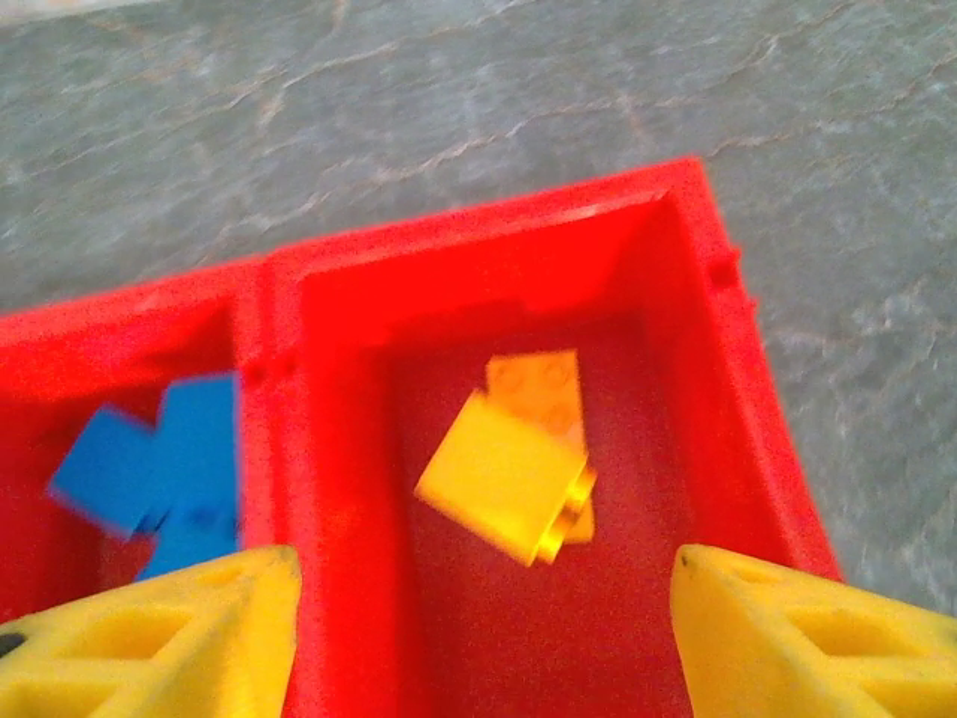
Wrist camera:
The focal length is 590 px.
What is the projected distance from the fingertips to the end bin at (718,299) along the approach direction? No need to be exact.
Estimated 0.06 meters.
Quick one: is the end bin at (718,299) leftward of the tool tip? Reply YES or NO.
NO
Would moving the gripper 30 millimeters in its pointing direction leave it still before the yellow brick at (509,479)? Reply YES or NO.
YES
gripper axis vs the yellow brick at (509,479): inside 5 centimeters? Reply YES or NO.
YES
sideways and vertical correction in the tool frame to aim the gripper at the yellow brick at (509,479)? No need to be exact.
It's 0.01 meters to the right and 0.03 meters down.
